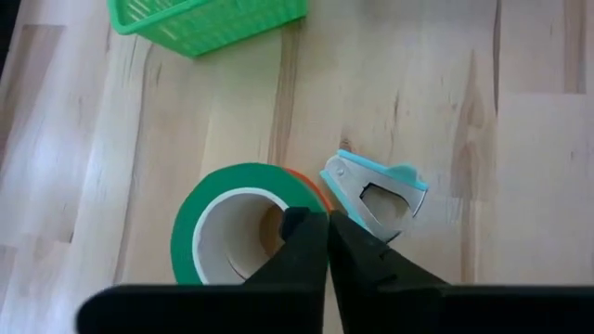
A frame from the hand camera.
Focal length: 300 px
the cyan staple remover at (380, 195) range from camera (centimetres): 17.3
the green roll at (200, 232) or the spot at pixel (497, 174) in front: green roll at (200, 232)
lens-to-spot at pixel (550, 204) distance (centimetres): 15.8
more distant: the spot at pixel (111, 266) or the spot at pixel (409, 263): spot at pixel (111, 266)
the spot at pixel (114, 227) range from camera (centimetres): 20.0
